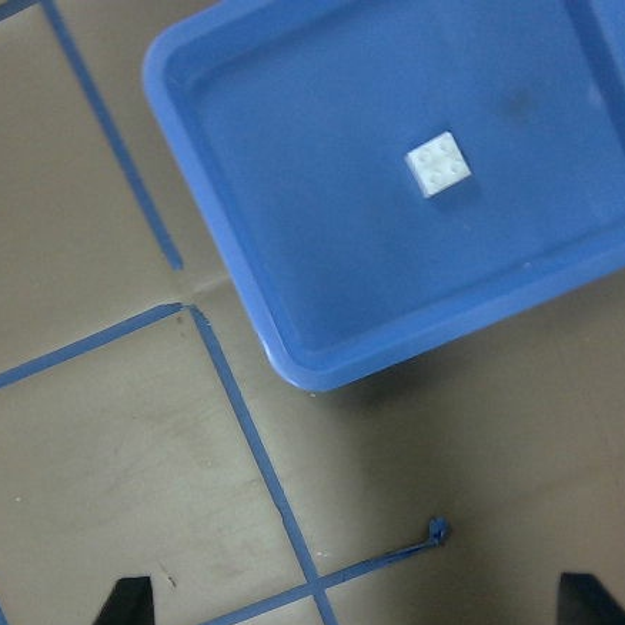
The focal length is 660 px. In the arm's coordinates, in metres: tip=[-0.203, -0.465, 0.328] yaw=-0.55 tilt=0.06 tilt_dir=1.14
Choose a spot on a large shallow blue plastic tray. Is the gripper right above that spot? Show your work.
Large shallow blue plastic tray: at (293, 106)
Going straight down, the gripper lands at: (331, 399)
Gap right in the picture ≈ -0.024 m
Gap up in the picture ≈ 0.212 m
Picture right, in the arm's axes = (cos(yaw), sin(yaw)) = (cos(-0.55), sin(-0.55)) = (0.853, -0.523)
Picture up, in the arm's axes = (-sin(yaw), cos(yaw)) = (0.523, 0.853)
Move = gap right × picture right + gap up × picture up = -0.024 × (0.853, -0.523) + 0.212 × (0.523, 0.853) = (0.090, 0.193) m
Target = tip + move = (-0.203, -0.465) + (0.090, 0.193) = (-0.113, -0.272) m
Length of the move = √(0.090² + 0.193²) = 0.213 m
Lined up (within 0.02 m)? 0.213 ≥ 0.02, so no
